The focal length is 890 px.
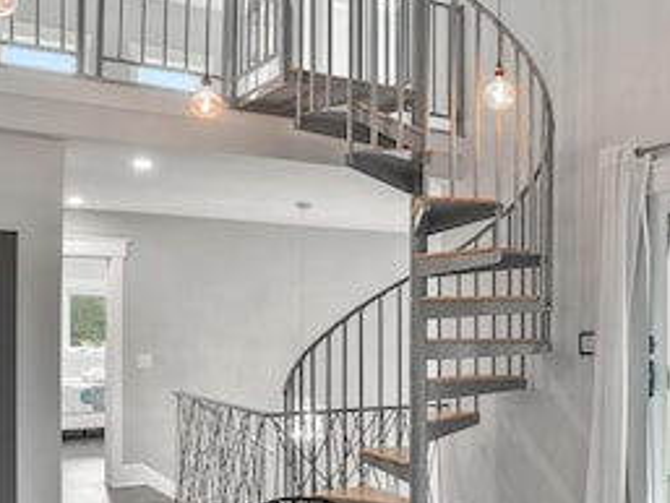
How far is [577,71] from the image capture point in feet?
17.0

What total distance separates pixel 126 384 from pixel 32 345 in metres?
3.63

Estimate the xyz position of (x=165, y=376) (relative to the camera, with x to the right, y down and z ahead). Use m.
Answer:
(-1.55, 1.20, 8.74)

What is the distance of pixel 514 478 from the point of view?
5441 mm

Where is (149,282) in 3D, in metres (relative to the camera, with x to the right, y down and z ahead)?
(-1.66, 0.32, 8.69)

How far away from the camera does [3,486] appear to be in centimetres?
450

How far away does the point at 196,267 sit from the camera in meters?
8.89

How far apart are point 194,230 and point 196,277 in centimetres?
44

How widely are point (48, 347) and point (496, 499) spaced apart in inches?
111

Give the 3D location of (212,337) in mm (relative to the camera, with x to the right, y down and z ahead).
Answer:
(-1147, 855, 8960)

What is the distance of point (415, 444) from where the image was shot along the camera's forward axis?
479cm

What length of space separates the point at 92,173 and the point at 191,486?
2544mm

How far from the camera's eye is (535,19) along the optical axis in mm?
5576

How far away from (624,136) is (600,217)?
46 centimetres

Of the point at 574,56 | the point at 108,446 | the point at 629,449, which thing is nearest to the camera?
the point at 629,449

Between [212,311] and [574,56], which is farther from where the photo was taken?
[212,311]

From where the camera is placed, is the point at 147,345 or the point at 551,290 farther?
the point at 147,345

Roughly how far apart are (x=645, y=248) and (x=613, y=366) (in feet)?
2.09

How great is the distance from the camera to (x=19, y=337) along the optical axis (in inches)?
196

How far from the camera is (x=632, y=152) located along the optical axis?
4.59 metres

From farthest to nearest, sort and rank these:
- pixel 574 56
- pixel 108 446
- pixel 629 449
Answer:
pixel 108 446 → pixel 574 56 → pixel 629 449

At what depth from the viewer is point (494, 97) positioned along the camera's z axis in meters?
4.66

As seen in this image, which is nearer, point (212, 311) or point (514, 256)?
point (514, 256)
